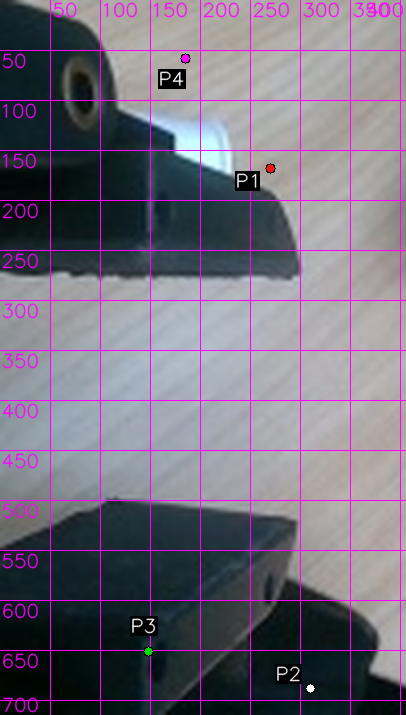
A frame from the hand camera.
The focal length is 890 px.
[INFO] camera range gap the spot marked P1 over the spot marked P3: 159 mm
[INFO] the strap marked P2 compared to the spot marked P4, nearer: The strap marked P2
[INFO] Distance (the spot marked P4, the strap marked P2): 147 mm
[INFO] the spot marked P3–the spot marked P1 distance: 177 mm
